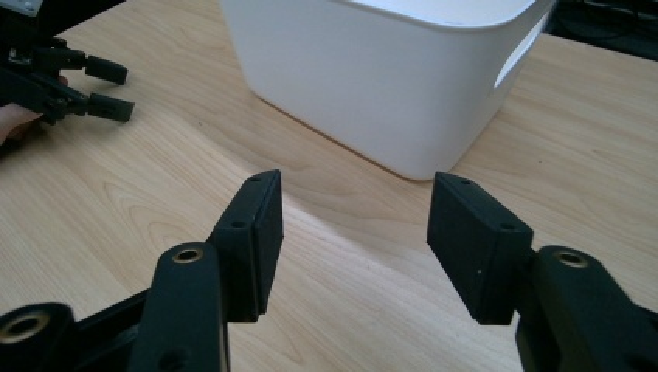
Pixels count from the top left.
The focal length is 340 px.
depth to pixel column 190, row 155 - 333 millimetres
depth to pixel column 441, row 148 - 249 millimetres
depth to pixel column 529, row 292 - 71 millimetres
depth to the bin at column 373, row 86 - 235 millimetres
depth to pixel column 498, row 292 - 76 millimetres
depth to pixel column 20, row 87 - 297 millimetres
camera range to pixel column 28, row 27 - 298 millimetres
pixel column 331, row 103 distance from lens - 280 millimetres
